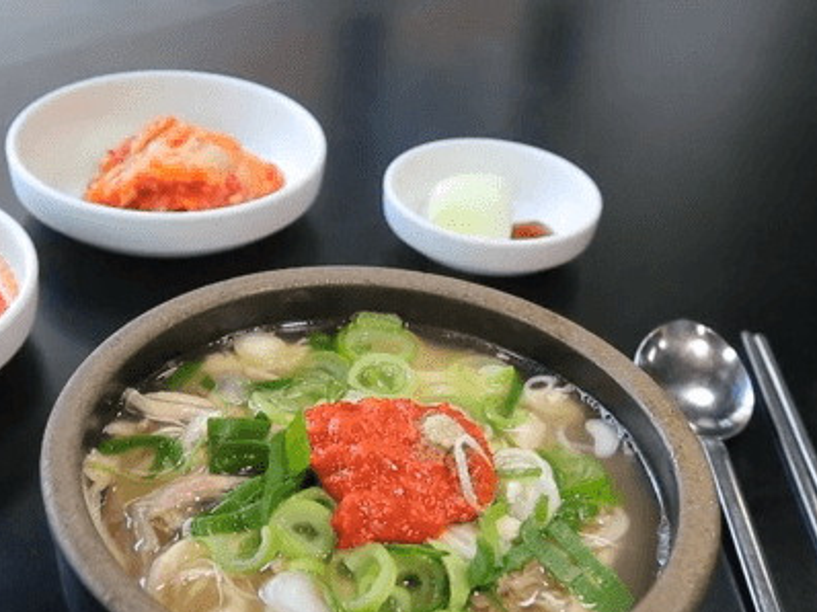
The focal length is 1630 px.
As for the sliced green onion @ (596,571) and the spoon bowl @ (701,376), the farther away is the spoon bowl.
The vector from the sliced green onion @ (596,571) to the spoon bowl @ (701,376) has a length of 14.0cm.
